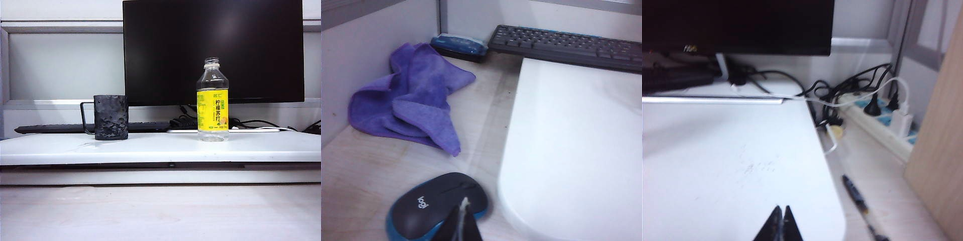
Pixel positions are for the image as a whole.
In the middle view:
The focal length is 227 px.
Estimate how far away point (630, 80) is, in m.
0.39
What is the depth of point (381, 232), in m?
0.21
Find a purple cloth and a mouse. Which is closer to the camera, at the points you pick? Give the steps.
Purple cloth: at (411, 103), depth ~ 30.8 cm
Mouse: at (437, 206), depth ~ 20.4 cm
Compare the depths: 20.4 < 30.8
Answer: mouse
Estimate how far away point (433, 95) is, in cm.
34.7
